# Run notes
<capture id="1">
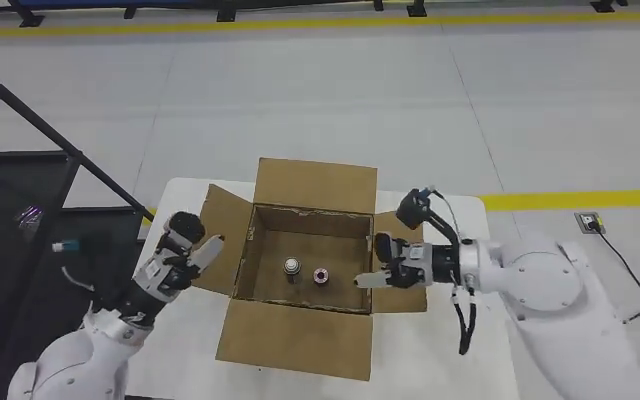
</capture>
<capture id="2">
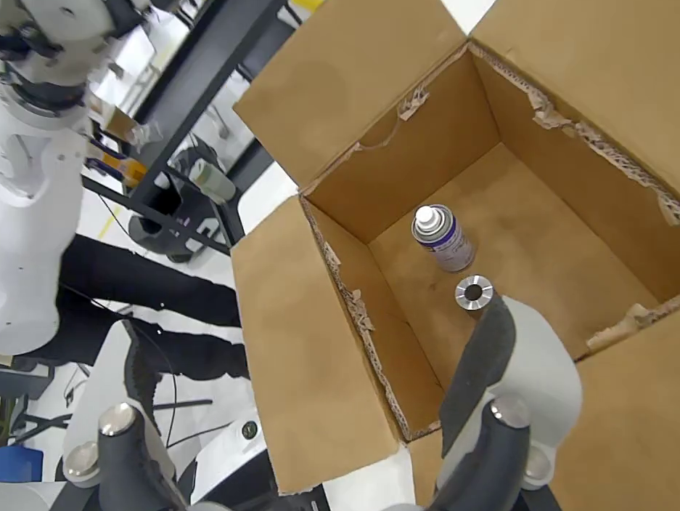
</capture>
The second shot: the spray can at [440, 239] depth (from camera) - 36.4 cm.
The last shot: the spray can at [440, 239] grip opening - 4.3 cm.
